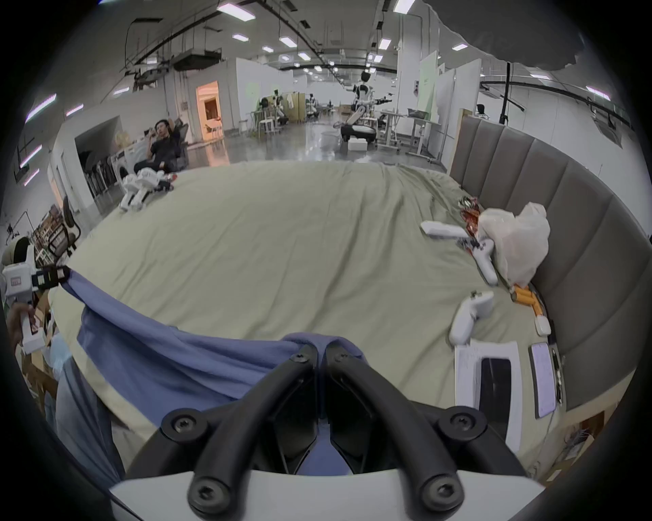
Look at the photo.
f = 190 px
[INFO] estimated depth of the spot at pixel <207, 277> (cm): 35
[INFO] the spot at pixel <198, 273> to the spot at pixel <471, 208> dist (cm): 82
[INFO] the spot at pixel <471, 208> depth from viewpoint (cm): 53
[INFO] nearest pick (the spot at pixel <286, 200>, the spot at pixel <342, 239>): spot at pixel <342, 239>
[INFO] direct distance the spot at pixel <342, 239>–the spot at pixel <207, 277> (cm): 30
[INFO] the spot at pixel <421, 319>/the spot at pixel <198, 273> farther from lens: spot at pixel <198, 273>
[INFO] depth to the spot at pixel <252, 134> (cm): 460
